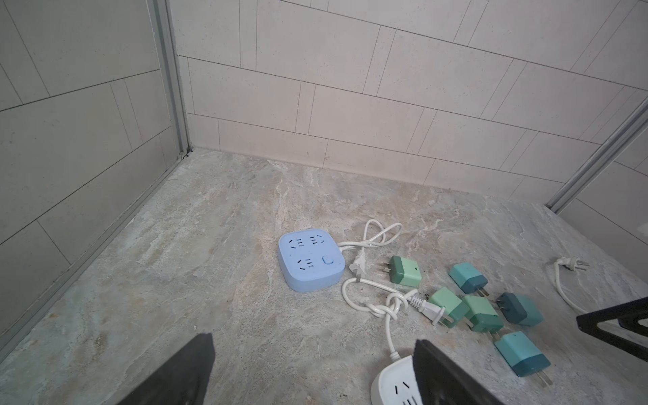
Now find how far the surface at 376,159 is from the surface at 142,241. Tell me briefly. About 60.4 cm.
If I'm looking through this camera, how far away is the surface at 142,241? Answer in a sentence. Its depth is about 36.2 cm.
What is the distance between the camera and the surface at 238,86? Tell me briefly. Looks like 57.3 cm.
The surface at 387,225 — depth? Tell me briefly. Around 51.5 cm.
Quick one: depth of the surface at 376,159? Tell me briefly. 69.1 cm from the camera.
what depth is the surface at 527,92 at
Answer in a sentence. It's roughly 58.5 cm from the lens.
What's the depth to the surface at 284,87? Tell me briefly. Depth: 57.6 cm.
